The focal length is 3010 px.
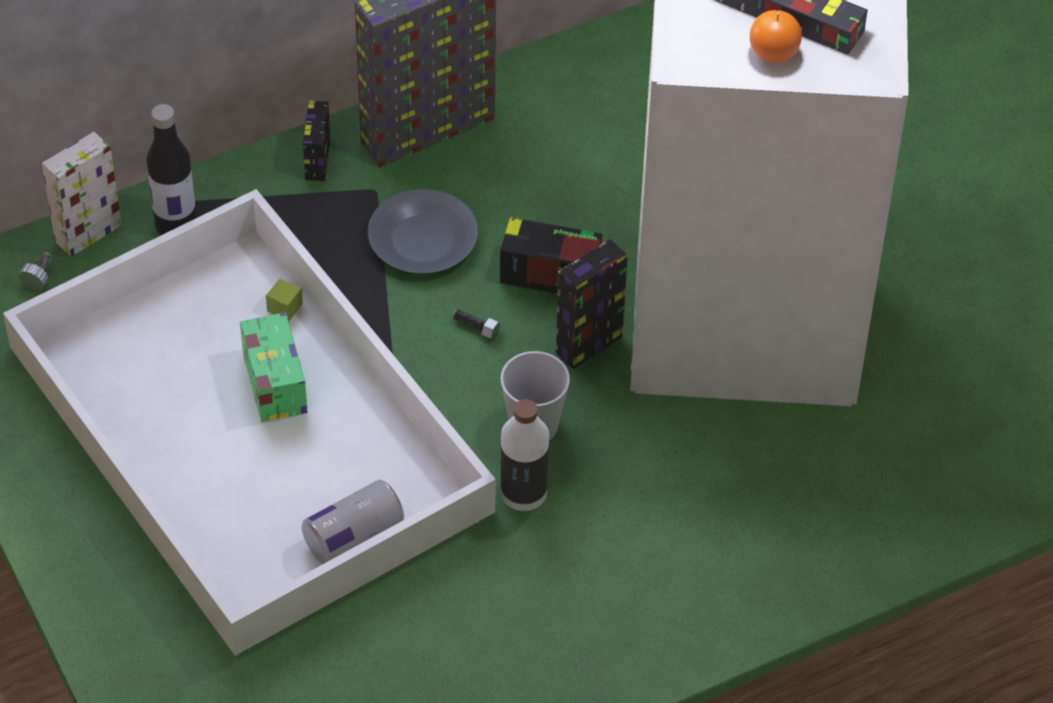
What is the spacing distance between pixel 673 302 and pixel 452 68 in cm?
55.7

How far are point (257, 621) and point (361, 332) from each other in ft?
1.530

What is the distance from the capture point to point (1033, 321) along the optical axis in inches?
165.05

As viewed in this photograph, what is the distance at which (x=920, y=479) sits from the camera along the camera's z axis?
4023mm

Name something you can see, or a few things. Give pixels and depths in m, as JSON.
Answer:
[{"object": "bottle", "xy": [169, 174], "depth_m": 4.153}, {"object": "block", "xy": [284, 299], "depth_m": 4.146}]

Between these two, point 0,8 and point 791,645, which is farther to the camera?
point 0,8

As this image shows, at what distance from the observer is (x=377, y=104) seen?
4.243 m

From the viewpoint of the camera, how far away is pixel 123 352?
4.131 meters

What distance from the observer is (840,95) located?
3615mm

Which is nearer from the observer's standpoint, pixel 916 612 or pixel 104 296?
pixel 104 296

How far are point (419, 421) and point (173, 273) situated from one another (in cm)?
44.5

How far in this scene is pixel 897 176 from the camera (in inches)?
171.39

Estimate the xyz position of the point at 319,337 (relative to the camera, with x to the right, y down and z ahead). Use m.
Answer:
(-0.285, -0.020, 4.152)

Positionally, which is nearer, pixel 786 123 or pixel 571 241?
pixel 786 123

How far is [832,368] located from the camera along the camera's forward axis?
4034 millimetres

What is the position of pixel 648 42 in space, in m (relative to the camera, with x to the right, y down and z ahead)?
(0.183, -0.463, 4.510)

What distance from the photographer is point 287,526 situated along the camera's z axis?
3.957 meters

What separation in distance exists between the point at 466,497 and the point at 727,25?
0.709 metres
